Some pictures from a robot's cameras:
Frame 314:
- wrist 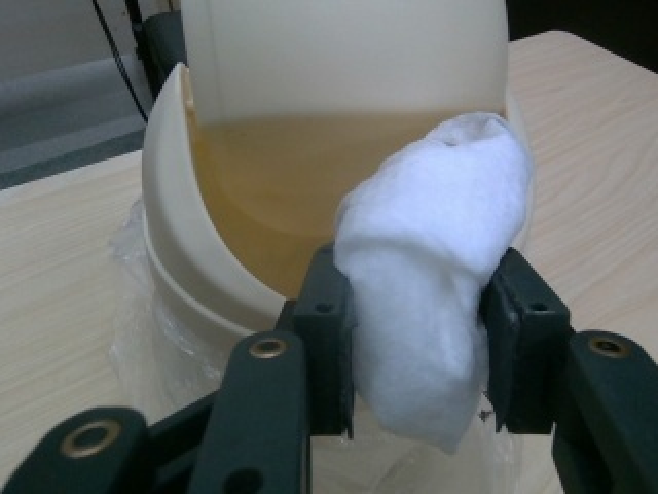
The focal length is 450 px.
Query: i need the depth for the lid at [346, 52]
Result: 113 millimetres from the camera.
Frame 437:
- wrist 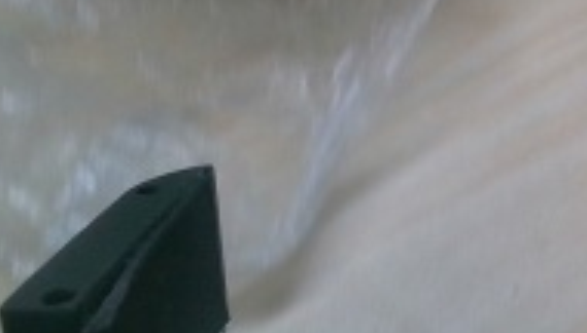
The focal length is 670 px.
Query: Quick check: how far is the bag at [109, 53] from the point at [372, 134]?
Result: 78 millimetres
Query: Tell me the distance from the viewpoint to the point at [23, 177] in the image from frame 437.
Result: Close to 181 millimetres.
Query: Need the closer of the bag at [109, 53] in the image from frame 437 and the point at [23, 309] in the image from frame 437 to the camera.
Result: The point at [23, 309] in the image from frame 437 is the nearer one.
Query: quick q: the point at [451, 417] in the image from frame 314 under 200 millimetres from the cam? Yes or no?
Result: Yes
